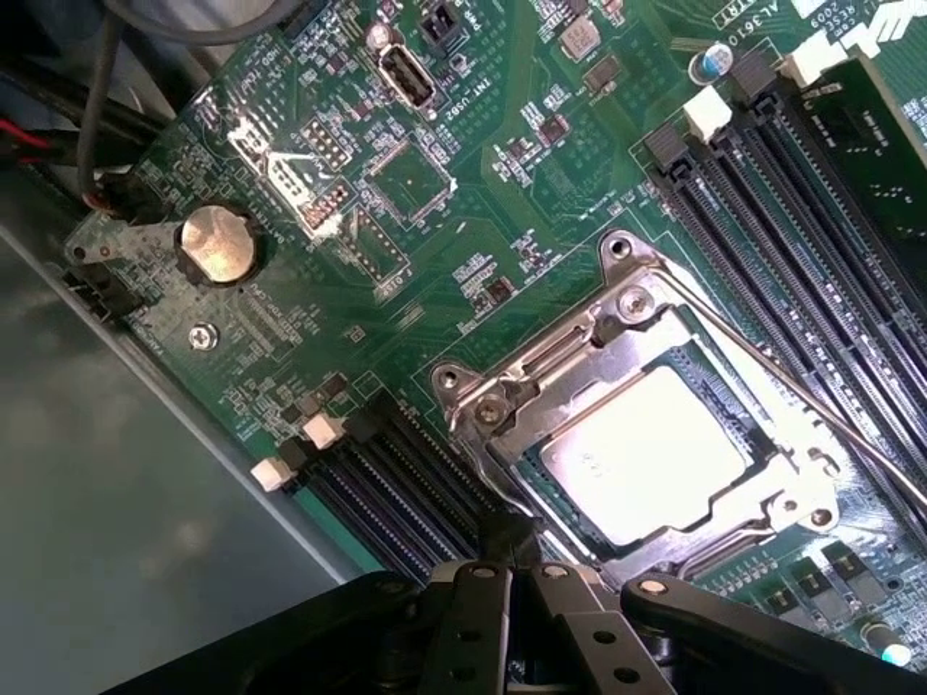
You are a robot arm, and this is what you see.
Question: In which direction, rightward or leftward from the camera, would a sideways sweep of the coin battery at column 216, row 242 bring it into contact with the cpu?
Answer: rightward

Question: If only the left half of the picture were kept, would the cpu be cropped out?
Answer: yes

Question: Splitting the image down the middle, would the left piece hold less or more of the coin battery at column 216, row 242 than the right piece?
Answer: more

